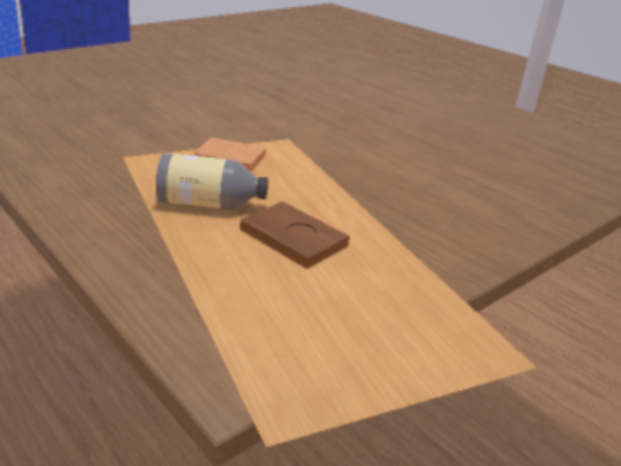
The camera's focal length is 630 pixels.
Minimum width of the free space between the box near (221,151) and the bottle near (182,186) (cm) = 7.7
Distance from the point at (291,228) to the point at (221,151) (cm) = 23.9
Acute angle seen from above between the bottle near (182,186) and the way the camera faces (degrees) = 90
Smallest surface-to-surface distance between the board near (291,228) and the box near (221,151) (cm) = 12.0
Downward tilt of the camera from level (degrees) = 31
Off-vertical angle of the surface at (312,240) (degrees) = 85
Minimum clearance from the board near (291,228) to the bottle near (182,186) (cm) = 1.1
